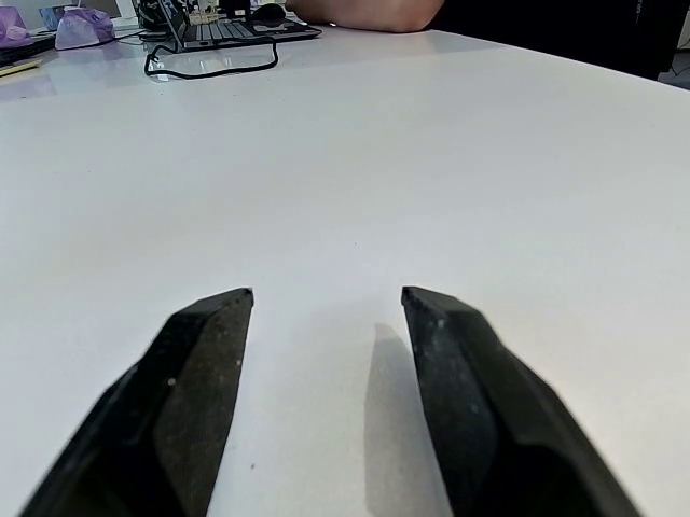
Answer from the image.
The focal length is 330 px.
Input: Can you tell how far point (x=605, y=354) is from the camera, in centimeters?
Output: Along the camera's viewing axis, point (x=605, y=354) is 10.7 cm out.
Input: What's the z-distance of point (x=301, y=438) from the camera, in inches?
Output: Point (x=301, y=438) is at a depth of 3.6 in.
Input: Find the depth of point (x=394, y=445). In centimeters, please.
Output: The camera is separated from point (x=394, y=445) by 8.9 cm.
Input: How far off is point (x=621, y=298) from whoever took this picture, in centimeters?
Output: The estimated depth of point (x=621, y=298) from the camera is 12.5 cm.
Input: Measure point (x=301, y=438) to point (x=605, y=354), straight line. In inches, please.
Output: Going straight from point (x=301, y=438) to point (x=605, y=354) covers 4.0 in.
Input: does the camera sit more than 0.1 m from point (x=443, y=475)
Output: no
